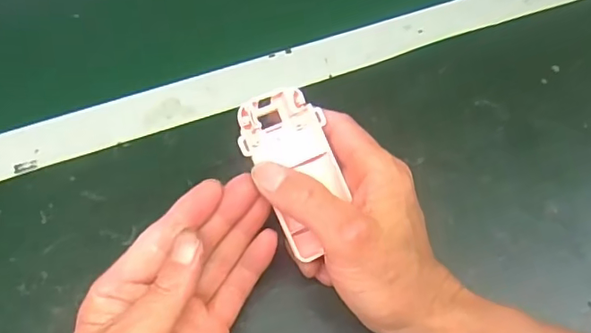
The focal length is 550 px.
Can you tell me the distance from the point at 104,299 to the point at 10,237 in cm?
13.1

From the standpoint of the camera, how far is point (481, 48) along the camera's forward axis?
43.7 cm

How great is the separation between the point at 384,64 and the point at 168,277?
0.25 meters

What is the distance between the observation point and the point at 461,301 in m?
0.29

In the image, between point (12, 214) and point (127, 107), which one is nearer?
point (12, 214)

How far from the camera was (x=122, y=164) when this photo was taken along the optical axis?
38.7 centimetres

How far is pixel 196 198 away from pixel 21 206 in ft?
0.53

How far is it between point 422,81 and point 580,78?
0.12m

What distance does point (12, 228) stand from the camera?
370 mm

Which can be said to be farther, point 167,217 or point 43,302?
point 43,302

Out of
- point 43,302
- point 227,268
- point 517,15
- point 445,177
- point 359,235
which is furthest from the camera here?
point 517,15

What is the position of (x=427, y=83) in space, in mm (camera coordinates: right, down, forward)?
(101, -64, 420)

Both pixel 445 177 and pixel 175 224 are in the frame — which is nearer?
pixel 175 224

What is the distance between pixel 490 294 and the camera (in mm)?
349

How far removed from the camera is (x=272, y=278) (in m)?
0.35

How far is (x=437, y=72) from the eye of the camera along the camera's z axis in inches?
16.66

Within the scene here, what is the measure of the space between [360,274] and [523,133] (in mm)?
199

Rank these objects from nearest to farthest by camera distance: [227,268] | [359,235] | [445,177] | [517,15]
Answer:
[359,235], [227,268], [445,177], [517,15]

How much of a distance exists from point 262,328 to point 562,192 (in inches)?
8.84

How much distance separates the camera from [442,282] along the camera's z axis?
29.4 cm

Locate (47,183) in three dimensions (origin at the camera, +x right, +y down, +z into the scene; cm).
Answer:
(-17.5, 1.2, 38.5)

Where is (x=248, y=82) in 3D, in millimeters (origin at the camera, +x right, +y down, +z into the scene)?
(-37, -65, 426)

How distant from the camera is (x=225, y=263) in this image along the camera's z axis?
308 mm
